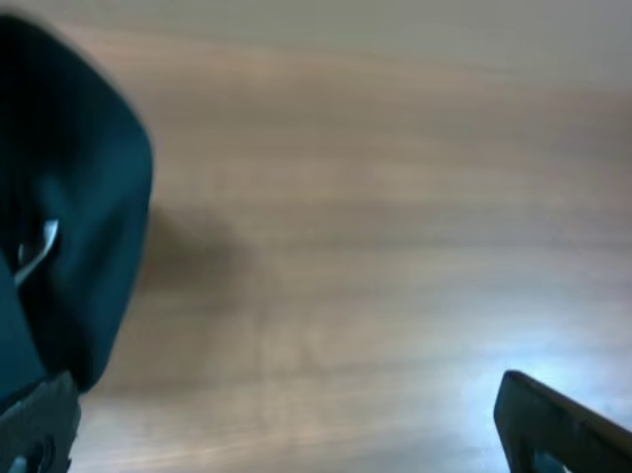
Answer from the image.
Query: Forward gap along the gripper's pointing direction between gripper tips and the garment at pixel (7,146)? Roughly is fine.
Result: about 5 in
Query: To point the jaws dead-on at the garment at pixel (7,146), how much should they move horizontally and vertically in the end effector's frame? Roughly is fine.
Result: left 5 in, up 1 in
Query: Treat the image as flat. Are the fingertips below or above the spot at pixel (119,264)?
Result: below
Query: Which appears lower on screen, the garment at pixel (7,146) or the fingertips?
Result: the fingertips
